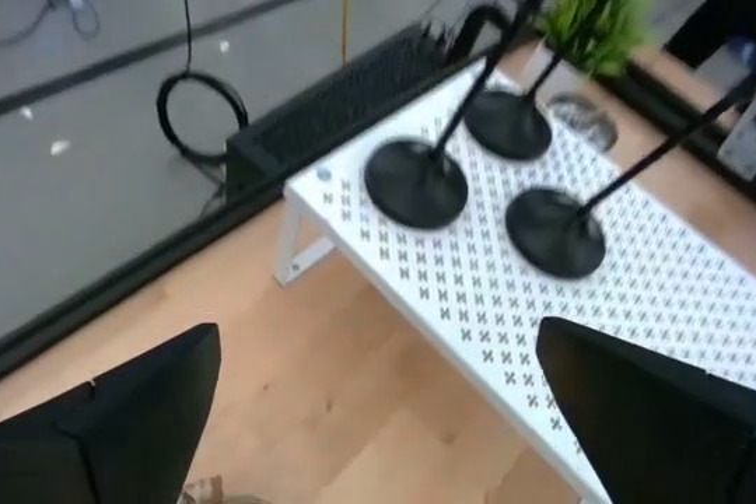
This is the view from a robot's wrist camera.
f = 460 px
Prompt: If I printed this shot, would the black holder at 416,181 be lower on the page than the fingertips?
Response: No

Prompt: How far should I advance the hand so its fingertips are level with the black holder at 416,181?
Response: Roughly 17.5 cm

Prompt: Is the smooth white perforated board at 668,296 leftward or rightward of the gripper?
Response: Right

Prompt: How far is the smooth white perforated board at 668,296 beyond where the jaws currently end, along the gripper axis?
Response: Roughly 17.2 cm

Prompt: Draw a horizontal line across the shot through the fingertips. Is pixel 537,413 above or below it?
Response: Below

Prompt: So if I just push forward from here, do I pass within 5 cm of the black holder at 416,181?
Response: Yes

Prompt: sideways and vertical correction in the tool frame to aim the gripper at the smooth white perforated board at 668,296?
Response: 20.8 cm to the right, 6.9 cm down

